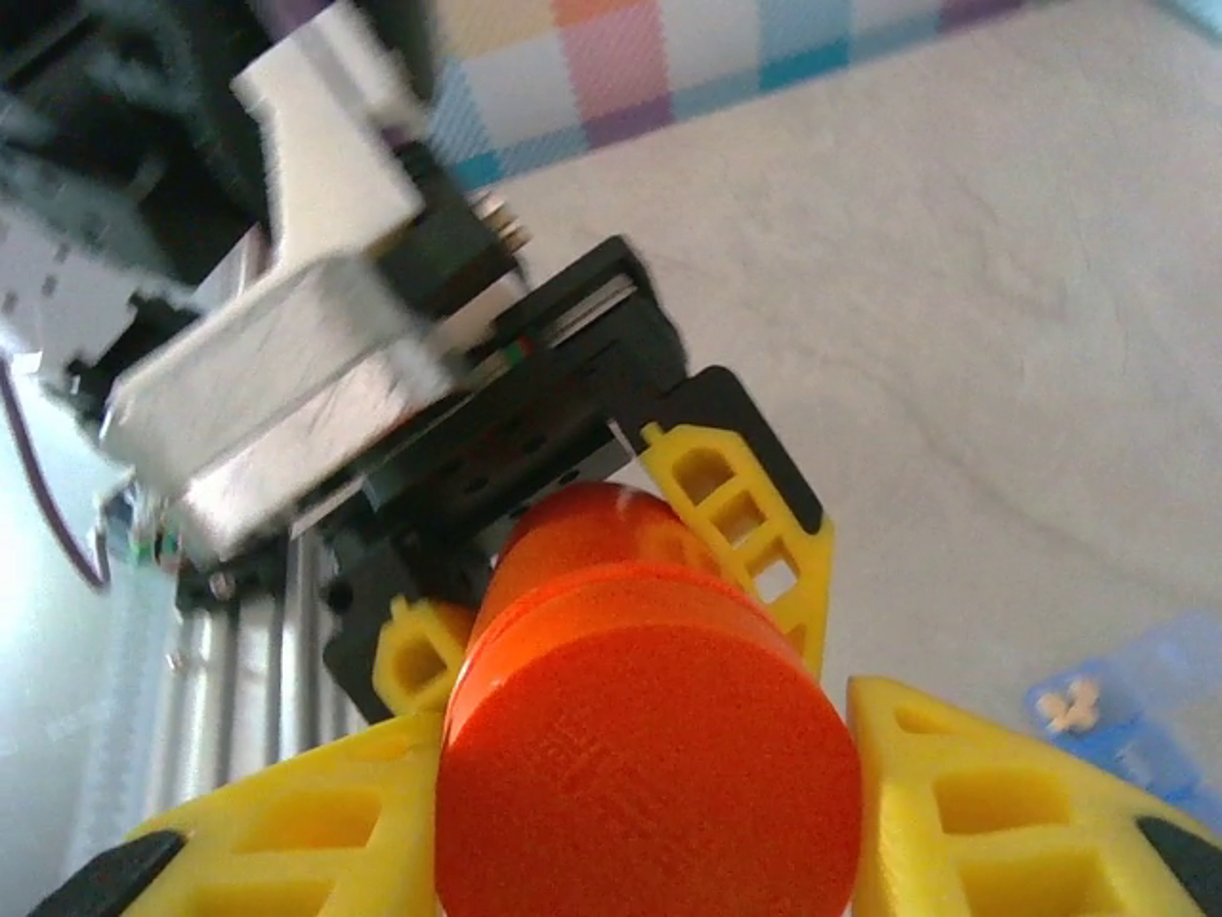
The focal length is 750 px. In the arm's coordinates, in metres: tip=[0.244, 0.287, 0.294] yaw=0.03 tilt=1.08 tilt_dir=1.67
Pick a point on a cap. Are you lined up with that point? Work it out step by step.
Cap: pixel (642, 728)
Where the gripper would land if lowered straight down: (614, 744)
Error right in the image ~ 0.005 m
Error up in the image ~ -0.005 m, after correcting for the viewing angle (in raw pixels, the point is above the landing spot)
Image right, in the arm's axes = (cos(yaw), sin(yaw)) = (cos(0.03), sin(0.03)) = (1.000, 0.030)
Image up, in the arm's axes = (-sin(yaw), cos(yaw)) = (-0.030, 1.000)
Move = error right * image right + error up * image up = 0.005 * (1.000, 0.030) + (-0.005) * (-0.030, 1.000) = (0.005, -0.005) m
Target = tip + move = (0.244, 0.287) + (0.005, -0.005) = (0.249, 0.282) m
Distance to move = sqrt(0.005**2 + (-0.005)**2) = 0.007 m
Lined up (within 0.02 m)? 0.007 < 0.02, so yes
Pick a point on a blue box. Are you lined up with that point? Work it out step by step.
Blue box: pixel (1127, 698)
Where the gripper would land if lowered straight down: (614, 744)
Error right in the image ~ 0.202 m
Error up in the image ~ 0.081 m
Image right, in the arm's axes = (cos(yaw), sin(yaw)) = (cos(0.03), sin(0.03)) = (1.000, 0.030)
Image up, in the arm's axes = (-sin(yaw), cos(yaw)) = (-0.030, 1.000)
Move = error right * image right + error up * image up = 0.202 * (1.000, 0.030) + 0.081 * (-0.030, 1.000) = (0.200, 0.087) m
Target = tip + move = (0.244, 0.287) + (0.200, 0.087) = (0.444, 0.374) m
Distance to move = sqrt(0.200**2 + 0.087**2) = 0.218 m
Lined up (within 0.02 m)? 0.218 >= 0.02, so no
